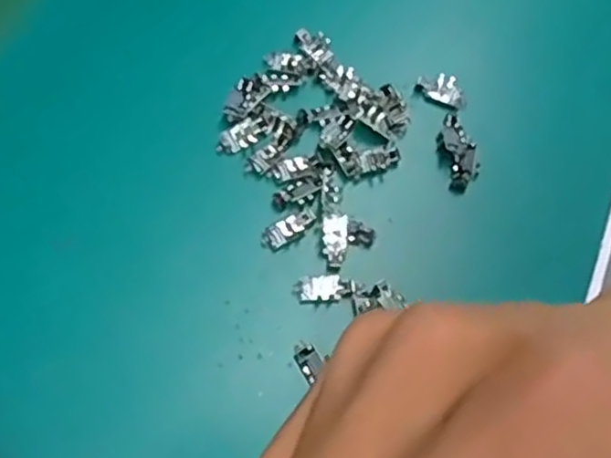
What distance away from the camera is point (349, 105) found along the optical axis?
33.4 centimetres

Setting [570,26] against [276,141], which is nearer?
[276,141]

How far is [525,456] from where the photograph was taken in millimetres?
81

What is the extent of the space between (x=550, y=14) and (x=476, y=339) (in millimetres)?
388

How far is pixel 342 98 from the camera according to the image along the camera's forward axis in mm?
337

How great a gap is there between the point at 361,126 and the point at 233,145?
62mm

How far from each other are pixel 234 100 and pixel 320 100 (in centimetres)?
4.3

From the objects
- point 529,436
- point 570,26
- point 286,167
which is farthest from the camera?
point 570,26

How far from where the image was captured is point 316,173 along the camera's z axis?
32.3 cm

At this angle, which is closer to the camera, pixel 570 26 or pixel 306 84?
pixel 306 84

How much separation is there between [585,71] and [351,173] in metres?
0.199

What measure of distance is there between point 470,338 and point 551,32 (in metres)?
0.383

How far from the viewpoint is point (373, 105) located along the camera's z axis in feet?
1.107

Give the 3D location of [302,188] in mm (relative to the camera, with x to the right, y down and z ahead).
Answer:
(-1, -19, 320)

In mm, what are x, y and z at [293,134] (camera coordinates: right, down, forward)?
(-6, -45, 329)

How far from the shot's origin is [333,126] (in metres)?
0.332

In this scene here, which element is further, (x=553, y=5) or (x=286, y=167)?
(x=553, y=5)

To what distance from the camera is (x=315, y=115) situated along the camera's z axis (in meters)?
0.335

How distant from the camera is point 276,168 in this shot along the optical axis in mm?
323

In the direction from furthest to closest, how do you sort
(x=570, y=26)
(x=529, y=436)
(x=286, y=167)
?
(x=570, y=26) > (x=286, y=167) > (x=529, y=436)

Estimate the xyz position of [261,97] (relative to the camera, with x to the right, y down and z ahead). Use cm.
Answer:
(-2.1, -6.4, 33.3)

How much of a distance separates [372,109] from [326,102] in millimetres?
23

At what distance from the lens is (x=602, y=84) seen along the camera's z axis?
0.431 metres
